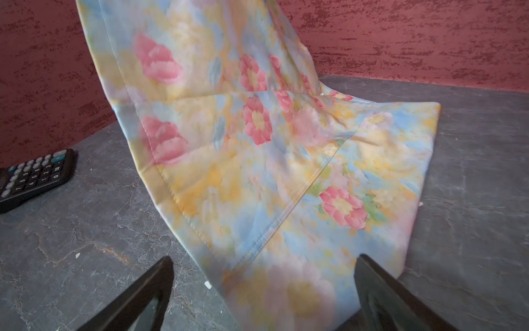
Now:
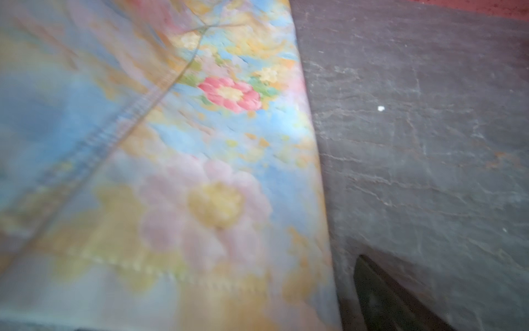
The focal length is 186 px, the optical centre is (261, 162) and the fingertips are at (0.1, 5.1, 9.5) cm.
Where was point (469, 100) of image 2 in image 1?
[526, 204]
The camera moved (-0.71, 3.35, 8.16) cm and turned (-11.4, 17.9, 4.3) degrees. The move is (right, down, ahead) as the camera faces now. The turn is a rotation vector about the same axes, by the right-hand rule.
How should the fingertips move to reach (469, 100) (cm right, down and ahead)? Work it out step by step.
In image 1: (526, 204)
Lens distortion: small
Corrected for the turn = (526, 204) rotated by (11.4, -17.9, -4.3) degrees = (400, 147)
Parallax in x = 400 - 469 = -69 px
Pixels from centre = 400 - 261 = 139 px
Depth = (focal length * move right - pixels from centre * move ahead) / parallax = (186 * (-0.71) - 139 * 8.16) / (-69) = (-132.06 - 1134.24) / (-69) = -1266.3 / (-69) = 18.4 cm
Right of the camera: about 20.8 cm
Down from the camera: about -5.6 cm
From the fingertips = (right, down, depth) - fingertips = (20.8, -5.6, 18.4) - (0.1, 5.1, 9.5) = (20.7, -10.7, 8.9) cm
Between the fingers? no
